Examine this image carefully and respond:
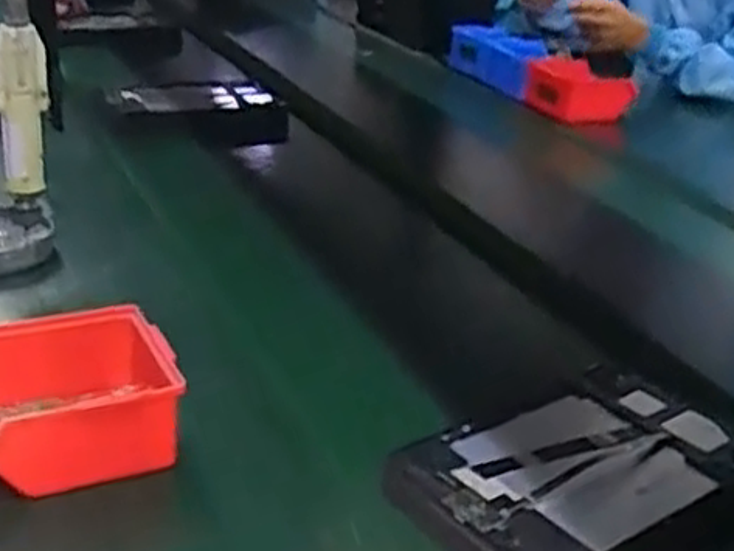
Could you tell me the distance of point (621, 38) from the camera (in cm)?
174.3

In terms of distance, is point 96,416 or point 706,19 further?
point 706,19

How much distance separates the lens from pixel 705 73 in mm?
1640

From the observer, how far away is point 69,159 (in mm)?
1296

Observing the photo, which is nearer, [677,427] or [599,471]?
[599,471]

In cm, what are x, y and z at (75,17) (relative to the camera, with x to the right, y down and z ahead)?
(-52.3, -46.1, 178.3)

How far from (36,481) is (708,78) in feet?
4.379

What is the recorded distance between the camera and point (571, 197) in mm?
1777

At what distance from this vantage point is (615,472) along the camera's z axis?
678mm

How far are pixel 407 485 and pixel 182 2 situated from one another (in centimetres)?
212.9

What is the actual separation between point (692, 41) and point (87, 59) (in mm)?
1005

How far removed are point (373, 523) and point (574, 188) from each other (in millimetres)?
1217

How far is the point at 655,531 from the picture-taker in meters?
0.624

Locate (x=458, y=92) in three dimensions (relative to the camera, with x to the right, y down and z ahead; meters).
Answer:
(0.163, -0.328, 1.814)

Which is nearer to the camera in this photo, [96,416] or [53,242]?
[96,416]

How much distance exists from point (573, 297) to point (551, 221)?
13.49 inches

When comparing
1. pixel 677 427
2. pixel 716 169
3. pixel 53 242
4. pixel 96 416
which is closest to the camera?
pixel 96 416

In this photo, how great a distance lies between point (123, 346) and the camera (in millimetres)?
706

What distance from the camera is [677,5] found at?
5.859 feet

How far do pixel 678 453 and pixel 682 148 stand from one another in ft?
3.642

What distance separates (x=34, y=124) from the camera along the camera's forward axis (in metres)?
0.849

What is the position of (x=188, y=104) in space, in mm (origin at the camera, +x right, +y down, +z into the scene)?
(-262, -250, 1467)

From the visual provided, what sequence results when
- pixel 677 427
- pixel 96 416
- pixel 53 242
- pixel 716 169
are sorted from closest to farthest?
pixel 96 416 → pixel 677 427 → pixel 53 242 → pixel 716 169
